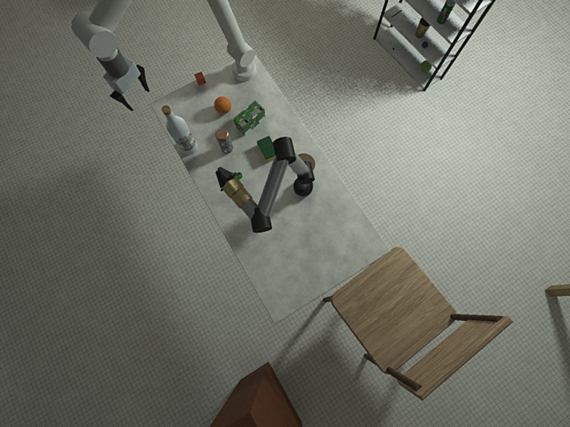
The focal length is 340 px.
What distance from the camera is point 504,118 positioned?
7.651ft

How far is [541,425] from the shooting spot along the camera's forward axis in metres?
1.849

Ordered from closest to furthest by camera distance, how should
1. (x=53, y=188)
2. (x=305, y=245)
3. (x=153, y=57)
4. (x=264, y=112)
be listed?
(x=305, y=245)
(x=264, y=112)
(x=53, y=188)
(x=153, y=57)

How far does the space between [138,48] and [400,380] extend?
104.93 inches

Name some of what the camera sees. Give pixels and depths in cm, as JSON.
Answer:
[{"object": "bottle", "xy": [179, 132], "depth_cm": 131.8}, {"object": "sponge", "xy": [266, 148], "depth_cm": 146.4}, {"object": "box", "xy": [249, 117], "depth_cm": 146.1}, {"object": "can", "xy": [224, 140], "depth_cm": 138.0}]

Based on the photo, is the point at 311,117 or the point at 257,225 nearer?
the point at 257,225

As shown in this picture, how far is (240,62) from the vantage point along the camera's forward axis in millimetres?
1460

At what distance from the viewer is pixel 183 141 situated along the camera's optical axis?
1.385 meters

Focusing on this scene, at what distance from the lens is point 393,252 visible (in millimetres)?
1638

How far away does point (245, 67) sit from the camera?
154.0cm

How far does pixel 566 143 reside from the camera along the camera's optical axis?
2.280m

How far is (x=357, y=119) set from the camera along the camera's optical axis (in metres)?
2.339

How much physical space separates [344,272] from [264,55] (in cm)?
181.0

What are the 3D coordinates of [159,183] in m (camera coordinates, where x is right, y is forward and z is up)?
(-0.815, 2.231, 0.196)

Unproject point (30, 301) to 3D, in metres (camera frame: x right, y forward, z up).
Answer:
(-1.511, 2.042, -0.522)

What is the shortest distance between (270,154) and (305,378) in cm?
127.2

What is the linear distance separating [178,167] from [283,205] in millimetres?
1108

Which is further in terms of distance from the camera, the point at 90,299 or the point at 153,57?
the point at 153,57
